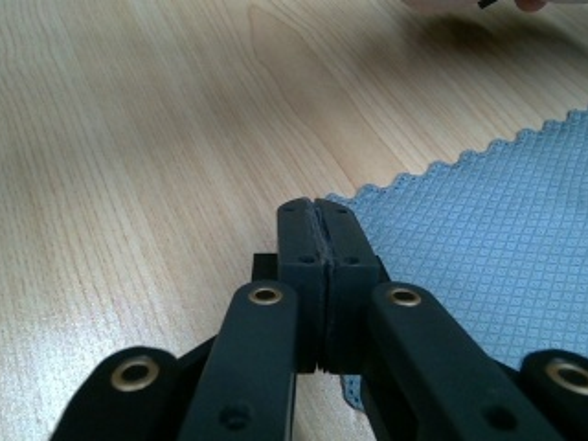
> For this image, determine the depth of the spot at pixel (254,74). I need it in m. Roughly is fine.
0.15 metres.
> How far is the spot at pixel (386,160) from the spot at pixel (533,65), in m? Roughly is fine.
0.09 metres.
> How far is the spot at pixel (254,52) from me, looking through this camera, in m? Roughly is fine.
0.15 metres.
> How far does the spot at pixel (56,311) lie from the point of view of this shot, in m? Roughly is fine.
0.10 metres.
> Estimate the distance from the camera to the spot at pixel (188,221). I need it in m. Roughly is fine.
0.12 metres.
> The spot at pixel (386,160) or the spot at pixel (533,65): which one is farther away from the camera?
The spot at pixel (533,65).
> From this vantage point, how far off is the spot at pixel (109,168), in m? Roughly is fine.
0.12 metres.
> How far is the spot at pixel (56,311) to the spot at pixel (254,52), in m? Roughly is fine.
0.11 metres.
